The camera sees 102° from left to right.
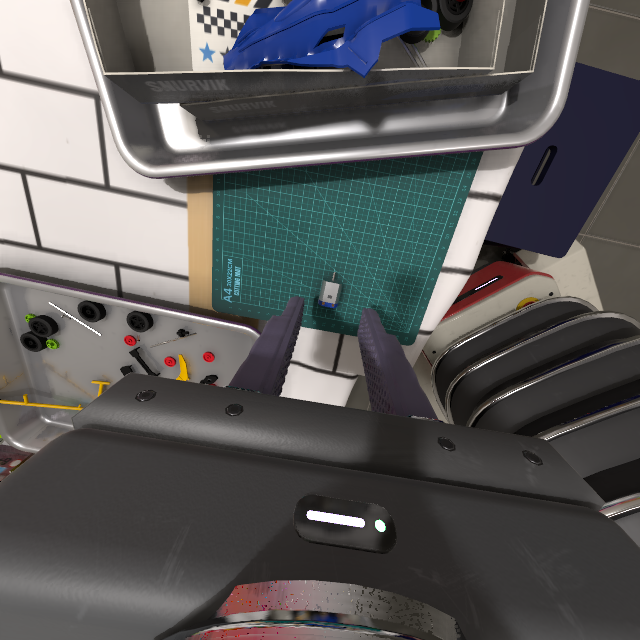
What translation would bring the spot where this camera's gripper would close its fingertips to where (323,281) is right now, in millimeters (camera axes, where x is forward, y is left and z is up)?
(37, 6, 34)

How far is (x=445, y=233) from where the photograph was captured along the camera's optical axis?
0.235 metres

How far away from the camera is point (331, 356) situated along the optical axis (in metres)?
0.293

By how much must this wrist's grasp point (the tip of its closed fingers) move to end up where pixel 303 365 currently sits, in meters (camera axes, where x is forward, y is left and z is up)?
(0.092, 0.028, -0.056)

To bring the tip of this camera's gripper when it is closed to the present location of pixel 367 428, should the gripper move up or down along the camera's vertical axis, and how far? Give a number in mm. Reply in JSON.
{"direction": "down", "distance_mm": 33}

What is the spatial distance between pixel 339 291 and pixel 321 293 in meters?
0.017

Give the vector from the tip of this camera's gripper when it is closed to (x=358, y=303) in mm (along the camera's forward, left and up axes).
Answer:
(57, -30, 14)

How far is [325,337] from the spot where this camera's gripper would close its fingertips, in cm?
7.9

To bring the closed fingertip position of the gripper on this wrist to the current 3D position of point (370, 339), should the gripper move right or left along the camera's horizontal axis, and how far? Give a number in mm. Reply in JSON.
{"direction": "right", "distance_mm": 22}

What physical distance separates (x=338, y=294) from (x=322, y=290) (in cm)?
1.6

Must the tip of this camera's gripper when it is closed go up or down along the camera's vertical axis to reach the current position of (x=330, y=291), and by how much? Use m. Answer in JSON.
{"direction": "up", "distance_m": 0.024}

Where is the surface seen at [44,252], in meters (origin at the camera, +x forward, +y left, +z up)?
(0.262, 0.279, 0.068)

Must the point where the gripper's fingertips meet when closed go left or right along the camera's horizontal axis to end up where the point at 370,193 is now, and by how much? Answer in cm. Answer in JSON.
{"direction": "right", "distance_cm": 3.5}

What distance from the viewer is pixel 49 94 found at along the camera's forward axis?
210 millimetres

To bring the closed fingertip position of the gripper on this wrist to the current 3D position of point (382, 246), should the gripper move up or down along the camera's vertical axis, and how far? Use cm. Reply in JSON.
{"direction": "up", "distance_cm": 6.6}

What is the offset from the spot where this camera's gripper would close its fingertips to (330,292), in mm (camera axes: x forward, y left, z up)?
(38, -1, 23)

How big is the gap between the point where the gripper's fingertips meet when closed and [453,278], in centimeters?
13.6

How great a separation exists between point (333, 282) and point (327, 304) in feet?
0.073

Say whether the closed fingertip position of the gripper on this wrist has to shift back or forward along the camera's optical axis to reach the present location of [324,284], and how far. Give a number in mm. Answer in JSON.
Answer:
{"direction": "forward", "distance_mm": 36}

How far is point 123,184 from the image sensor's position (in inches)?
9.20
